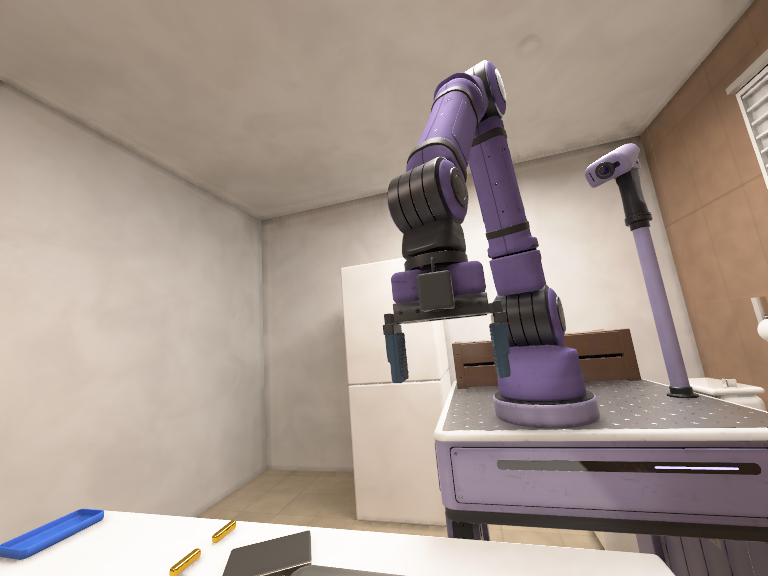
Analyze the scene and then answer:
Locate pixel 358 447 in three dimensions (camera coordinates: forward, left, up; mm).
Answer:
(2019, 171, -1070)

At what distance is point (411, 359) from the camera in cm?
200.6

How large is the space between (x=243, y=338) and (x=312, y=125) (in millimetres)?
2005

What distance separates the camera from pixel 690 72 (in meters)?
1.88

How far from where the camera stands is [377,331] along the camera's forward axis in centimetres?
209.9

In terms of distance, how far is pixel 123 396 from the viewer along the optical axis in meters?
1.86

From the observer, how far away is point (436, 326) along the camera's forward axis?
6.935 ft

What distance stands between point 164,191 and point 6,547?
7.731 ft

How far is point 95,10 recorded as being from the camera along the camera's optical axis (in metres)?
1.26

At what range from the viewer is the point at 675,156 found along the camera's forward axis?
211.9cm

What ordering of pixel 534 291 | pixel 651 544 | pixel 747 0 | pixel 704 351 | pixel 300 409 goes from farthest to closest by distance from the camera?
pixel 300 409 → pixel 704 351 → pixel 747 0 → pixel 651 544 → pixel 534 291

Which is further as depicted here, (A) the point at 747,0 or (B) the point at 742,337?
(B) the point at 742,337

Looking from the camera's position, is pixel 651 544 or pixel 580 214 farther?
pixel 580 214

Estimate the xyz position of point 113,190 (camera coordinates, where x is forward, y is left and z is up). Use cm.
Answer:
(196.2, 176.4, 63.6)

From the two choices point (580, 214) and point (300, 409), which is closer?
point (580, 214)

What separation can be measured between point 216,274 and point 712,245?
3.67 meters

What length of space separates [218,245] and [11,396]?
163.1 centimetres

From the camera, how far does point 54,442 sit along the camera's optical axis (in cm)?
153.4

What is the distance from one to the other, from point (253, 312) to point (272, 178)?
1343 mm

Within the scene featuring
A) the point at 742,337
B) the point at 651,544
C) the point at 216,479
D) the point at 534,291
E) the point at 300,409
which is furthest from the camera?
the point at 300,409

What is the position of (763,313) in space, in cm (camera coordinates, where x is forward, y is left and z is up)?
(156.0, -196.8, -13.2)

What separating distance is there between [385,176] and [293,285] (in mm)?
1449

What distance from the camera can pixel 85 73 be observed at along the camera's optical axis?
153.0 cm
